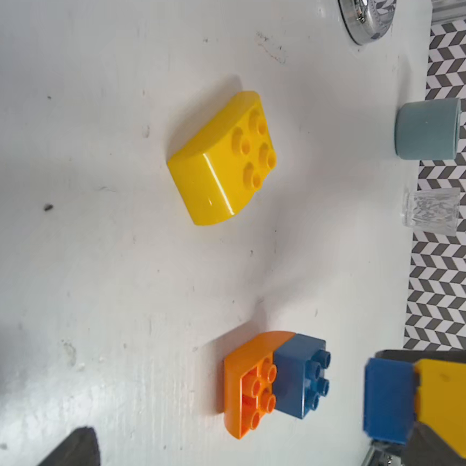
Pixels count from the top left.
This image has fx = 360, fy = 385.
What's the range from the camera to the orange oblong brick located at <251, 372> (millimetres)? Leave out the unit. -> 193
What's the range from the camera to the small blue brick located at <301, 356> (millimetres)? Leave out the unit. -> 206
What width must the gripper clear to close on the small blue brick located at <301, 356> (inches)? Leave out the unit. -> 1.1
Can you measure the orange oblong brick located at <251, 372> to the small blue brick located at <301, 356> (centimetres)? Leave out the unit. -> 3.2
